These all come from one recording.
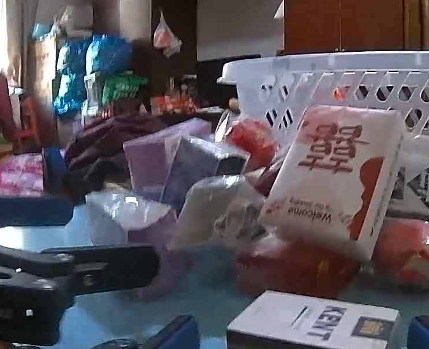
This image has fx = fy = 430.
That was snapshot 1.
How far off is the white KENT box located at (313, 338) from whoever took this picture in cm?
Maybe 12.0 centimetres.
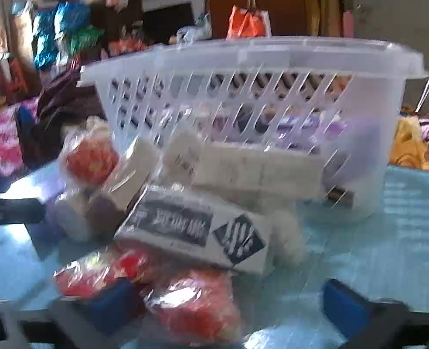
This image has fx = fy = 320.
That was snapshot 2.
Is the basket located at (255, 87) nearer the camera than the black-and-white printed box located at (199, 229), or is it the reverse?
The black-and-white printed box is closer to the camera.
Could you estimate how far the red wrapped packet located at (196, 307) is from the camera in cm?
13.5 centimetres.
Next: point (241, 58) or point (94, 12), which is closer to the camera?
That would be point (241, 58).
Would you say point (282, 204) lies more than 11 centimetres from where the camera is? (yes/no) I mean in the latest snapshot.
yes
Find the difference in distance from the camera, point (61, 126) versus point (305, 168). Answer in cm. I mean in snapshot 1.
It's 327.3 centimetres farther away.
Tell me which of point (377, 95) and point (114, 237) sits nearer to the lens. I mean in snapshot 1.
I'd say point (114, 237).
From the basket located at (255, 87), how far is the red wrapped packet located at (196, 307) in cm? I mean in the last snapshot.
Around 13.8 centimetres.
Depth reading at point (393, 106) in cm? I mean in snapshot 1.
Maybe 28.2 centimetres.
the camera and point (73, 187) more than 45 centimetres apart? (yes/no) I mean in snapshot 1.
yes
